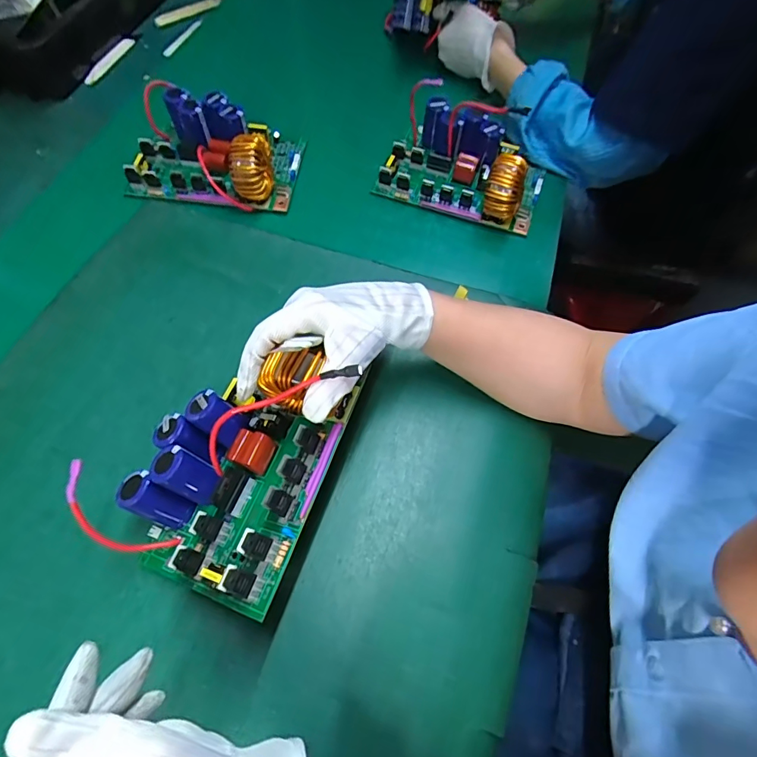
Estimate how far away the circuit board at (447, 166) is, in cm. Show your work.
Edges: (393, 142), (541, 190)
Actual size: about 18.8 cm
Size in pixels = sqrt((541 - 393)^2 + (190 - 142)^2) = 156 px
Focal length: about 460 px
Distance = focal length * actual size / size in pixels = 460 * 18.8 / 156 = 55.4 cm
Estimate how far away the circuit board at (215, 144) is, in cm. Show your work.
Edges: (138, 141), (298, 177)
Actual size: about 19.6 cm
Size in pixels = sqrt((298 - 138)^2 + (177 - 141)^2) = 164 px
Distance = focal length * actual size / size in pixels = 460 * 19.6 / 164 = 55.0 cm
